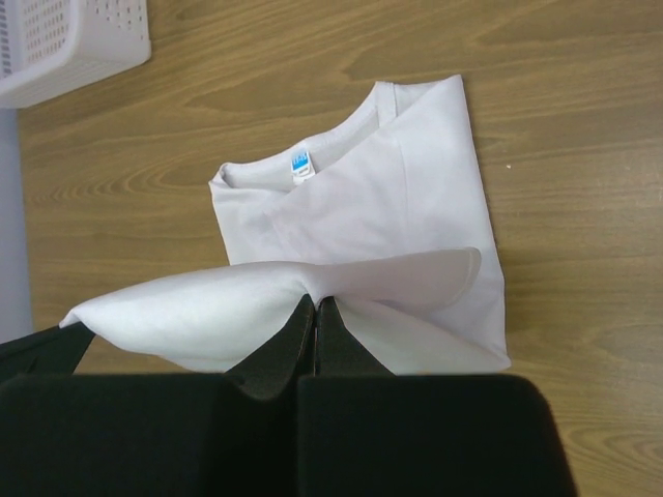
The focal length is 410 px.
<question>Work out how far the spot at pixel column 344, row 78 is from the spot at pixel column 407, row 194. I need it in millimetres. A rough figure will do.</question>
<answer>It's about 114 millimeters.</answer>
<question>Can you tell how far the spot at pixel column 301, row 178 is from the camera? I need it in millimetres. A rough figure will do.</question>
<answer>About 364 millimeters.</answer>
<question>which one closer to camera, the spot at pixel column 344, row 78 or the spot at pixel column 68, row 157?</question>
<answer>The spot at pixel column 344, row 78 is nearer the lens.</answer>
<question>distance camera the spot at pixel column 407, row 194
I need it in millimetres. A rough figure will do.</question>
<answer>319 millimeters from the camera.</answer>
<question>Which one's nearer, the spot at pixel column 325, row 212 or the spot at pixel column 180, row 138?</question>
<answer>Going with the spot at pixel column 325, row 212.</answer>
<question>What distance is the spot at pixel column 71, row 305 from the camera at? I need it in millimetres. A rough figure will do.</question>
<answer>Roughly 562 millimeters from the viewpoint.</answer>
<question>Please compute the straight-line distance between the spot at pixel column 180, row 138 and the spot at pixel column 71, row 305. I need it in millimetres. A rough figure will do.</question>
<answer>~309 millimeters</answer>
